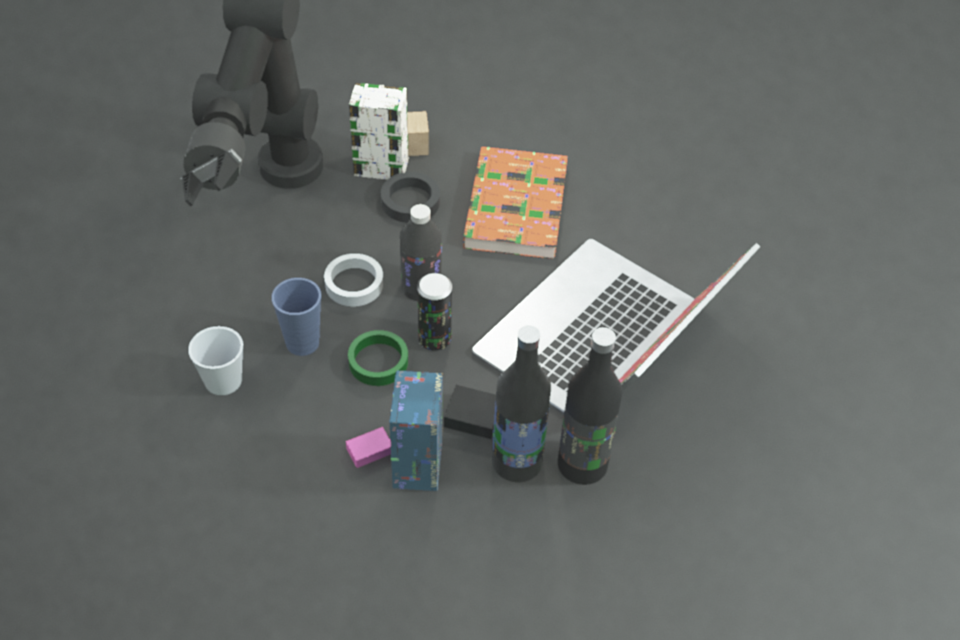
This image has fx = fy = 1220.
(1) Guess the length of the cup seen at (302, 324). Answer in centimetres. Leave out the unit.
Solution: 12
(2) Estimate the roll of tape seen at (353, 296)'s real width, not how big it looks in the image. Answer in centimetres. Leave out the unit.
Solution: 9
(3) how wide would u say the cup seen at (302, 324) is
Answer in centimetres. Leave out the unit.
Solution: 6
